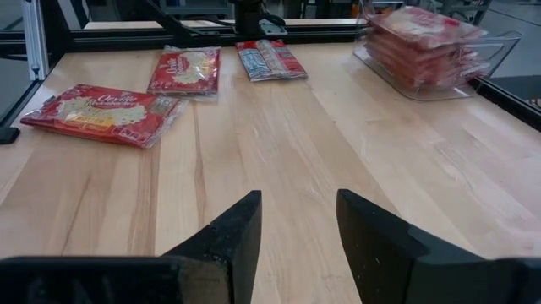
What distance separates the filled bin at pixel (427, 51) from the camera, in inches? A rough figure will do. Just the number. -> 16
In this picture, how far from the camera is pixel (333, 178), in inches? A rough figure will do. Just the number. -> 12
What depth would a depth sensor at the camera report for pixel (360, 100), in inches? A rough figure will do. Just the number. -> 17
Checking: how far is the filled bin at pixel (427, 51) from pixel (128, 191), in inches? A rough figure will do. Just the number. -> 18
